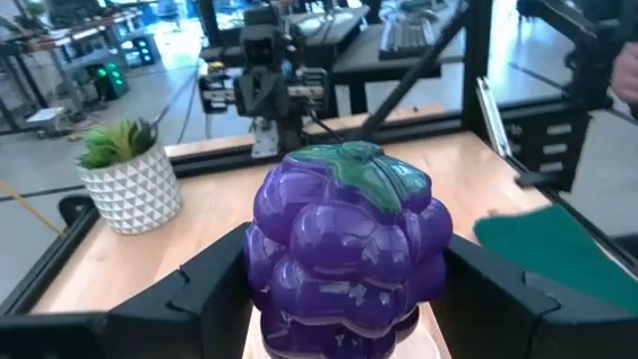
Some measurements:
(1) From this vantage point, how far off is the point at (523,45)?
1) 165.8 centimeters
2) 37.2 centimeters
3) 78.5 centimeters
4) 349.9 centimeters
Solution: 4) 349.9 centimeters
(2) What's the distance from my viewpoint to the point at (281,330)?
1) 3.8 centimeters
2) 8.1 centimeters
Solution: 2) 8.1 centimeters
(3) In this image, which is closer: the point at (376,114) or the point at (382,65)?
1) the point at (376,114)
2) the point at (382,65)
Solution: 1) the point at (376,114)
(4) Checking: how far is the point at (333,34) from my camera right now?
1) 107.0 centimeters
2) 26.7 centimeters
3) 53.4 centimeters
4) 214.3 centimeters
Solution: 1) 107.0 centimeters
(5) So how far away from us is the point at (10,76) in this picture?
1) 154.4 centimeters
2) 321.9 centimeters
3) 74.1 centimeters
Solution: 2) 321.9 centimeters
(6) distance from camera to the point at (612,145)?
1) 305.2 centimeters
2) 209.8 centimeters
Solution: 2) 209.8 centimeters
